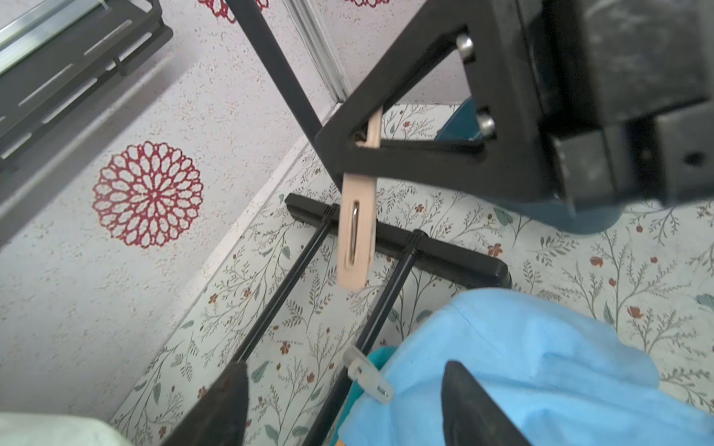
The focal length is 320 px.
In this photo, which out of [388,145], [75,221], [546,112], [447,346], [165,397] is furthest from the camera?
[165,397]

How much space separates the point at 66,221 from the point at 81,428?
27.9 centimetres

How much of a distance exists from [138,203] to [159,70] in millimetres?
198

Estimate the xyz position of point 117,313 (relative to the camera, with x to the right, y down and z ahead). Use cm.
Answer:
(-38.2, 13.3, 51.9)

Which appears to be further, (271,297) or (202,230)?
(202,230)

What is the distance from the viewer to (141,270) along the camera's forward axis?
1.742ft

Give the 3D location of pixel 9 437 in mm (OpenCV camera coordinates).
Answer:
(-264, 153, 251)

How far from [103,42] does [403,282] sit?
1.512ft

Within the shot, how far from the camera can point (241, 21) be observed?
0.882 ft

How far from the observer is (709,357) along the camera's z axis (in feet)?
0.96

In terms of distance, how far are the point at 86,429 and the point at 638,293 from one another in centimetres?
53.8

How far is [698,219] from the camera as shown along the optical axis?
349 millimetres

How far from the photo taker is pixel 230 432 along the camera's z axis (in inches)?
2.93

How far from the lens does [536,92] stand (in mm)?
71

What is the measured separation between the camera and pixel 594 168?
0.07 metres

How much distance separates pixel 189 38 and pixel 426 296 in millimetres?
523

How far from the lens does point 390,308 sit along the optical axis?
0.41 m

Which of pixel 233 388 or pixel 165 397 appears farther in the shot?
pixel 165 397

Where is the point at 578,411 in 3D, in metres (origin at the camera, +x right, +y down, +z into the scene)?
(0.135, 0.107, 0.206)

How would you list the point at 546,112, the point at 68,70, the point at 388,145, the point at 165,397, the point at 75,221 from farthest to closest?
the point at 165,397, the point at 75,221, the point at 68,70, the point at 388,145, the point at 546,112

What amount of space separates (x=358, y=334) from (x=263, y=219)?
1.041 ft

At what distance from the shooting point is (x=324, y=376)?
0.42m

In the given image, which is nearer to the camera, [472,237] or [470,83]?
[470,83]
